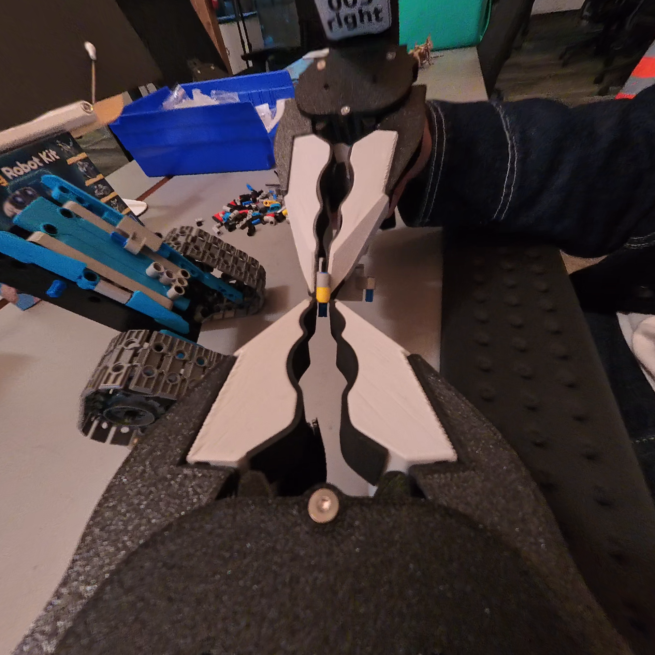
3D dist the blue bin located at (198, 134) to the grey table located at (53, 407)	45.7 cm
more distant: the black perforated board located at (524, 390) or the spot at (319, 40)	the spot at (319, 40)
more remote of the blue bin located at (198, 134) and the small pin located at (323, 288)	the blue bin
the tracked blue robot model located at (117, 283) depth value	15.8 cm
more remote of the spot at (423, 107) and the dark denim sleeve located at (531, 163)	the dark denim sleeve located at (531, 163)
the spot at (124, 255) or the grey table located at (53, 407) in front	the spot at (124, 255)
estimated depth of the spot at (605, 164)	21.9 cm
